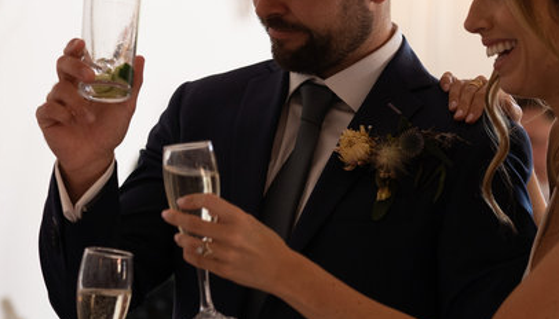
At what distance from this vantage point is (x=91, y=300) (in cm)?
163

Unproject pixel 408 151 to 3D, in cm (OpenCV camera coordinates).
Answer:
(18, -1, 187)

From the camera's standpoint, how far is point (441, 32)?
9.47 metres

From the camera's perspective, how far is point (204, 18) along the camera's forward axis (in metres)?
7.42

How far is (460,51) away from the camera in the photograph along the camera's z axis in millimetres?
9401

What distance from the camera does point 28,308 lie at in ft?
20.2

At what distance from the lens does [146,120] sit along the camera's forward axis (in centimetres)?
696

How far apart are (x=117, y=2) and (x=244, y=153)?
331 mm

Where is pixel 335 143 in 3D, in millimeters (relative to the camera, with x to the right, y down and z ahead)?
(82, -23, 2000)

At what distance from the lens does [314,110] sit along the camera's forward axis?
2007mm

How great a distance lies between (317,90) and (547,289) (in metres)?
0.52

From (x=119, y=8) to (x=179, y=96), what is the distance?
40 centimetres

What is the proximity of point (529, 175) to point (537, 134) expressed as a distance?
6.40 ft

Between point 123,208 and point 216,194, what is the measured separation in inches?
21.2

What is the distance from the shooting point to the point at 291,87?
81.5 inches

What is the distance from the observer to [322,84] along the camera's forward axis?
2.02m

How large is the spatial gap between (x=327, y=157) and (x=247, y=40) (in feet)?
20.0

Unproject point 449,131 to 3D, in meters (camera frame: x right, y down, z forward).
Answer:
(0.24, -0.04, 1.94)
